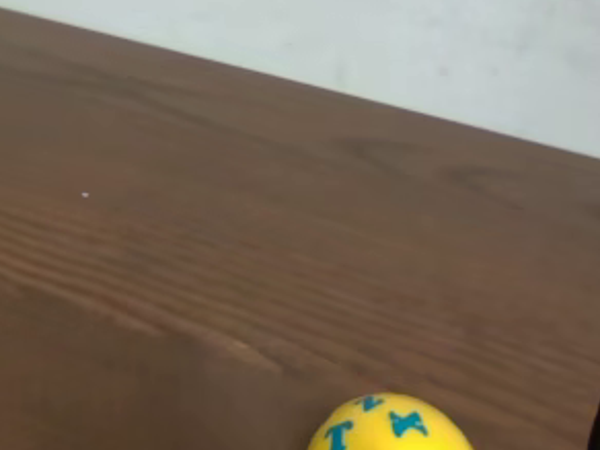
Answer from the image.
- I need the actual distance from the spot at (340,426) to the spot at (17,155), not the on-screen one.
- 11.8 inches
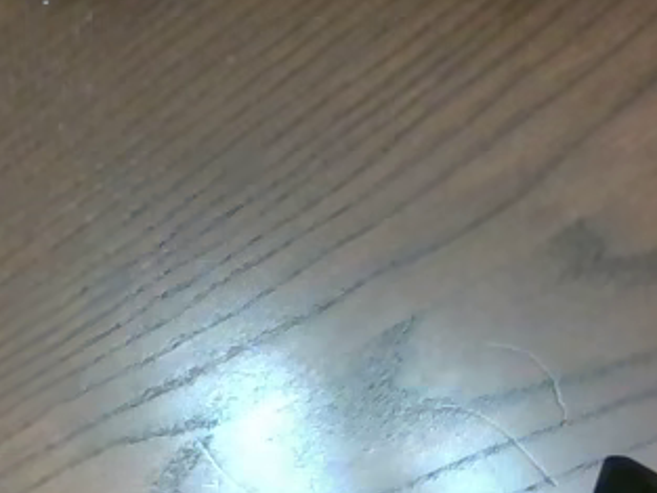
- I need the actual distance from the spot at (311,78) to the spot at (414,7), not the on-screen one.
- 1.3 inches
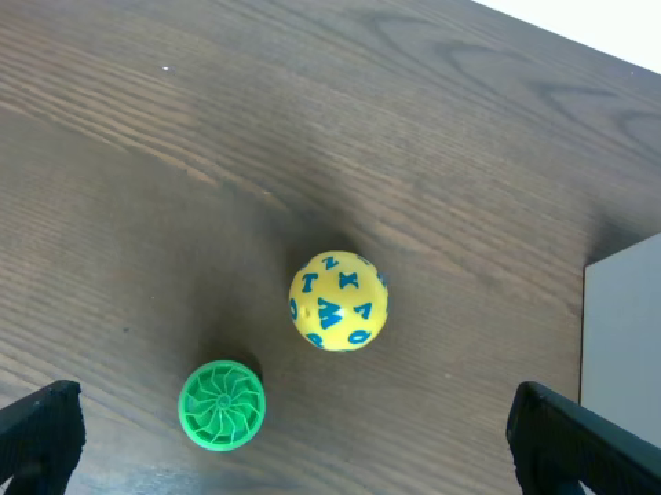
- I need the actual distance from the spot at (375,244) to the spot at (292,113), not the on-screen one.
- 5.4 inches
